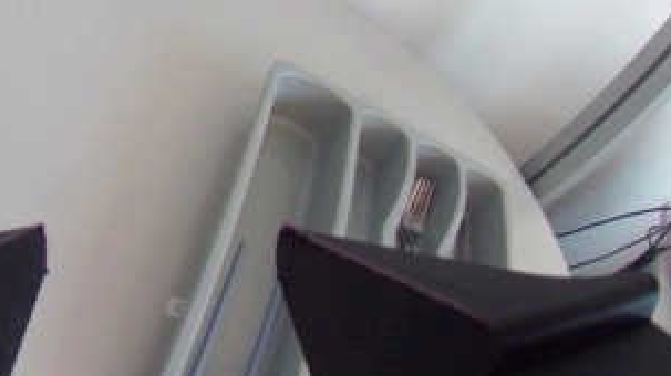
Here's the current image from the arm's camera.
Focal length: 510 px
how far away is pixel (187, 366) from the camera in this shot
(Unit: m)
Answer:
0.318 meters
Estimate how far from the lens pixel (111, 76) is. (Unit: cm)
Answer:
40.6 centimeters
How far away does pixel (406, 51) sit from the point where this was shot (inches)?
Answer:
27.3 inches
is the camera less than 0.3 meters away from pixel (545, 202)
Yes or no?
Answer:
No
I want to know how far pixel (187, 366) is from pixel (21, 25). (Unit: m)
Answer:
0.336 meters
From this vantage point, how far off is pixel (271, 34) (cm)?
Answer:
55.5 centimeters
